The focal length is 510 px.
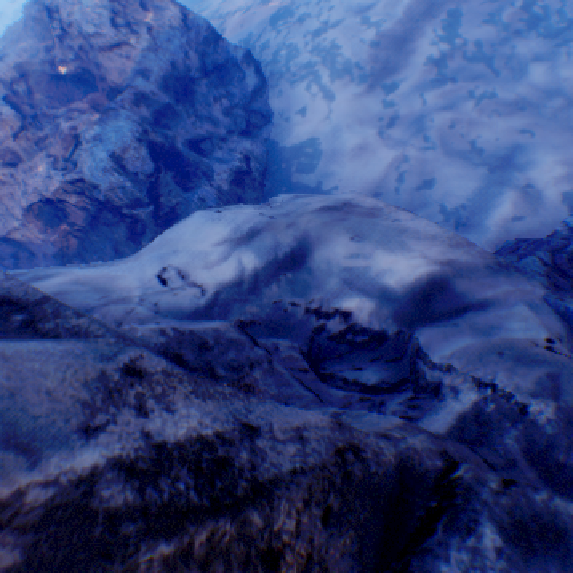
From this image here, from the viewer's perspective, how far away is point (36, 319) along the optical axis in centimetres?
186

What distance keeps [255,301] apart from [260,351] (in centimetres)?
73

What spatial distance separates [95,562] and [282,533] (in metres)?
0.48

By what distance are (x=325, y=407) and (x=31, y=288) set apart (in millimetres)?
1457

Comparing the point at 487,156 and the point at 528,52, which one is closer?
the point at 487,156

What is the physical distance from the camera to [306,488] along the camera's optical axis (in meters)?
1.57

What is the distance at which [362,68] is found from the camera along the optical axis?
21.9 feet

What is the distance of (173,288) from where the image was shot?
368 centimetres

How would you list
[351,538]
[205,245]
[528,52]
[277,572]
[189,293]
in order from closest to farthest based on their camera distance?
[277,572]
[351,538]
[189,293]
[205,245]
[528,52]

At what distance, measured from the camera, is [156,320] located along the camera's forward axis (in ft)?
10.5

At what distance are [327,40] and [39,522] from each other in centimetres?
720

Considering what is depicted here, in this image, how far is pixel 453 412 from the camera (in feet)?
8.90

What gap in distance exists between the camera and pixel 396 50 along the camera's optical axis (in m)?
6.67

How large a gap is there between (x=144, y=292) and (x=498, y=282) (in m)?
2.43

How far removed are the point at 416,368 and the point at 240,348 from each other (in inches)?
40.5

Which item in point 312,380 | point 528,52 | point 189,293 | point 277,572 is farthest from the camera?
point 528,52

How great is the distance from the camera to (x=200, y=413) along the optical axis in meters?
1.67

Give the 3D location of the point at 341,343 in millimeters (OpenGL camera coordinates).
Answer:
(362, -358, -3677)

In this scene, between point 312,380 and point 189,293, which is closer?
point 312,380

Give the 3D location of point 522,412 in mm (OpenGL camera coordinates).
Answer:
(1059, -540, -2554)

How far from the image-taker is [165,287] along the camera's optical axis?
3.70 meters

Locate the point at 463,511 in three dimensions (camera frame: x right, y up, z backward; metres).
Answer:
(0.54, -0.68, -1.78)
